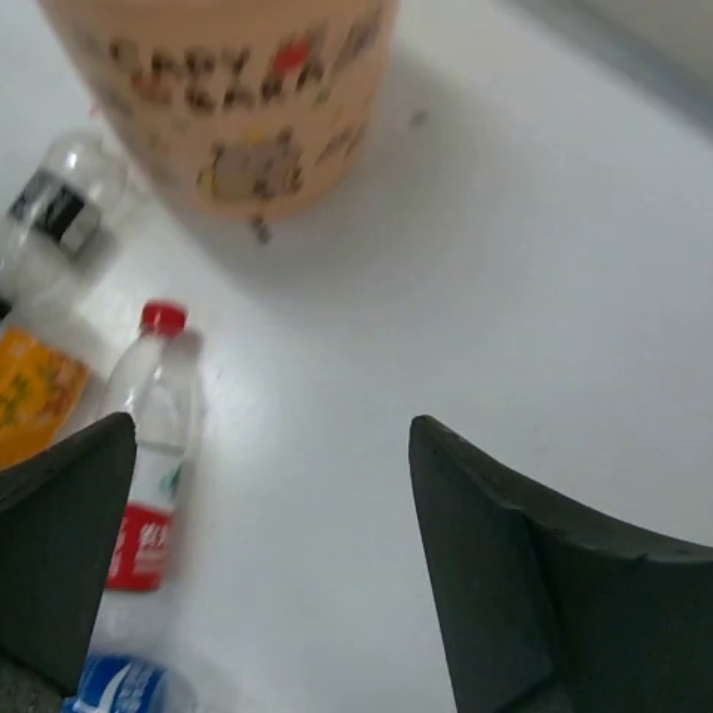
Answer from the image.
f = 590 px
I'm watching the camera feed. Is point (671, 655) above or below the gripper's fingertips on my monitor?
below

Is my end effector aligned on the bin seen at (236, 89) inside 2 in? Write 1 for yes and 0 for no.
1

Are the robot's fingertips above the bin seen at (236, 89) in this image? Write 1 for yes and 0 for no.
0

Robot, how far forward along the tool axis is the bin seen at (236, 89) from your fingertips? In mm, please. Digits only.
222

